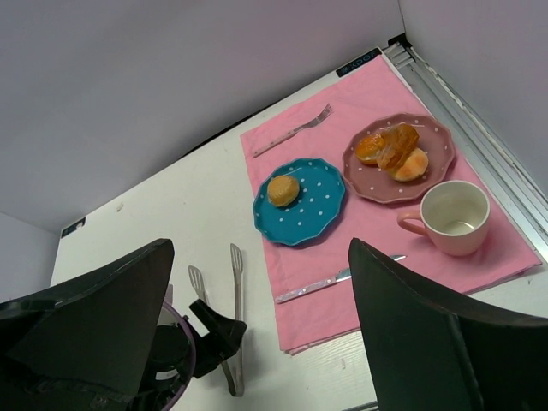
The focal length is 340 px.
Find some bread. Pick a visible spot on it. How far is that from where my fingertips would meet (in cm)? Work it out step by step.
Where the fingertips would meet: at (259, 247), depth ≈ 14.9 cm
Bread: at (282, 190), depth ≈ 66.1 cm
Forward = object depth - fingertip depth = 66.1 - 14.9 = 51.2 cm
Right of the fingertips ≈ 2.3 cm
Down from the fingertips ≈ -5.6 cm
Straight-line distance = √(forward² + right² + down²) = √(51.2² + 2.3² + (-5.6)²) = 51.6 cm
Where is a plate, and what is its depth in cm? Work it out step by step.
Position in the image: (297, 223)
Opposite edges: (264, 235), (333, 167)
Apparent span = √((333 - 264)² + (235 - 167)²) = 97 px
Physical span ≈ 19.2 cm
Distance = focal length × physical span / apparent span = 340 × 19.2 / 97 = 67.3 cm
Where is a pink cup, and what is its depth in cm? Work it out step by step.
Position in the image: (455, 209)
Opposite edges: (433, 241), (467, 182)
Apparent span = √((467 - 433)² + (241 - 182)²) = 68 px
Physical span ≈ 9.1 cm
Distance = focal length × physical span / apparent span = 340 × 9.1 / 68 = 45.5 cm
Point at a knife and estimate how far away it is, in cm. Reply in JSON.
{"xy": [326, 282], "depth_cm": 57.3}
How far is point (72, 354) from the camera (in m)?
0.07
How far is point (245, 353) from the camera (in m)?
0.59
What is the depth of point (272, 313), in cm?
59.8
